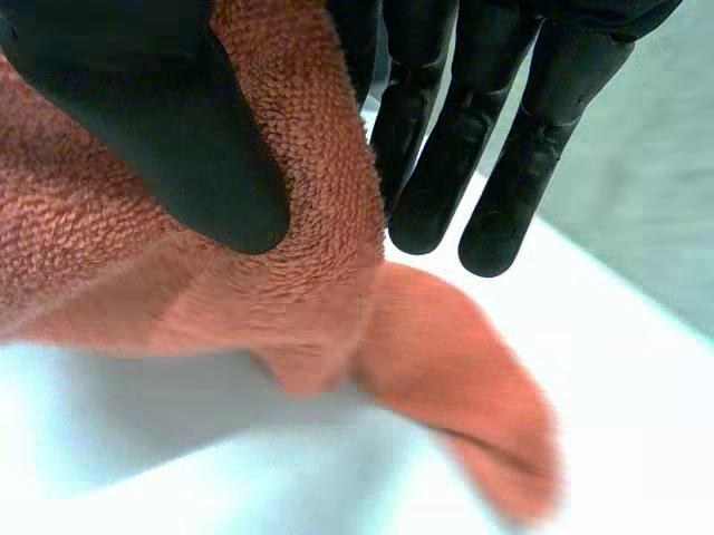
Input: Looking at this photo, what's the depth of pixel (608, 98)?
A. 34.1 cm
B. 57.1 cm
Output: B. 57.1 cm
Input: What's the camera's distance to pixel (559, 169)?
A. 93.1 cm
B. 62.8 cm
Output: B. 62.8 cm
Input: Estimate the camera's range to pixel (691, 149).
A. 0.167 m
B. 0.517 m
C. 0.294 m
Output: B. 0.517 m
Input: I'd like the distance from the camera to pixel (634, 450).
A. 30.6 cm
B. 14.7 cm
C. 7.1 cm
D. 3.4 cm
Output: A. 30.6 cm
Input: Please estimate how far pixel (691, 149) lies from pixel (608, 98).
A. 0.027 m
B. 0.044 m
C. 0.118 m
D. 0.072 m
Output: C. 0.118 m
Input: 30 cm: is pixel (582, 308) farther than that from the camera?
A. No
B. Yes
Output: B. Yes
